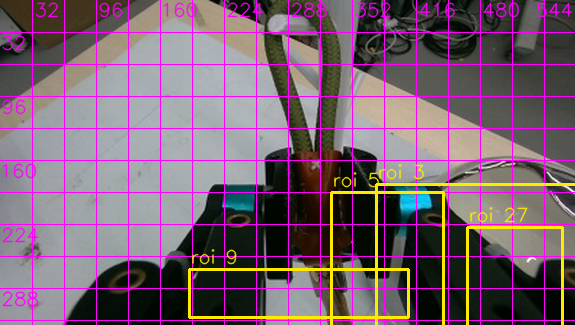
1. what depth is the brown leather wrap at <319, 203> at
The estimated depth of the brown leather wrap at <319, 203> from the camera is 9.6 cm.
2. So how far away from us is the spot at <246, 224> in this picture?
By my estimate, the spot at <246, 224> is 7.0 cm from the camera.
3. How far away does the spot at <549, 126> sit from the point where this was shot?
The spot at <549, 126> lies at roughly 105.5 cm from the camera.
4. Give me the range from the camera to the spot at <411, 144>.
The range from the camera to the spot at <411, 144> is 32.3 cm.
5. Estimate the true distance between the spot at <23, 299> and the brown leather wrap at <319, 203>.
The actual distance between the spot at <23, 299> and the brown leather wrap at <319, 203> is close to 33.8 cm.
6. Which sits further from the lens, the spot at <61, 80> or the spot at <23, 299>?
Comparing the spot at <23, 299> with the spot at <61, 80>, the object at greater depth is the spot at <61, 80>.
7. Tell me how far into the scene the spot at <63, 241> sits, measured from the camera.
From the viewpoint of this photo, the spot at <63, 241> is 30.3 cm away.
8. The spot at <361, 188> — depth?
From where the picture was taken, the spot at <361, 188> is about 8.3 cm away.
